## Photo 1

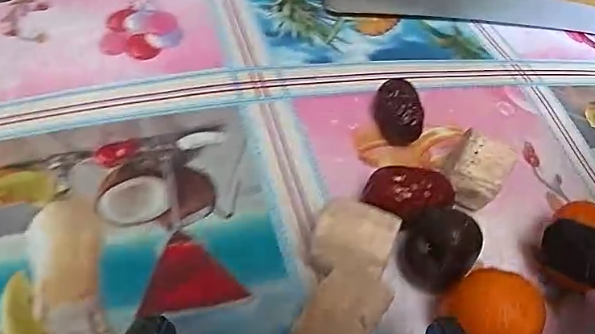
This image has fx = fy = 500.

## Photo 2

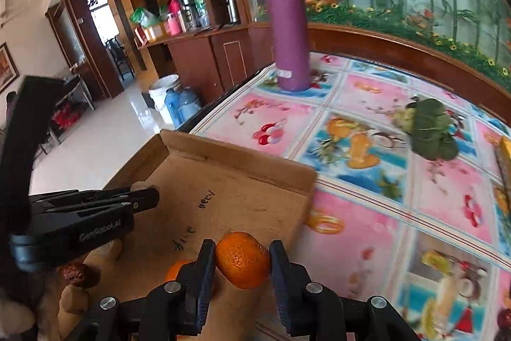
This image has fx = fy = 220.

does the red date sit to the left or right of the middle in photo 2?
Left
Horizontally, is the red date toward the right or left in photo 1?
Right
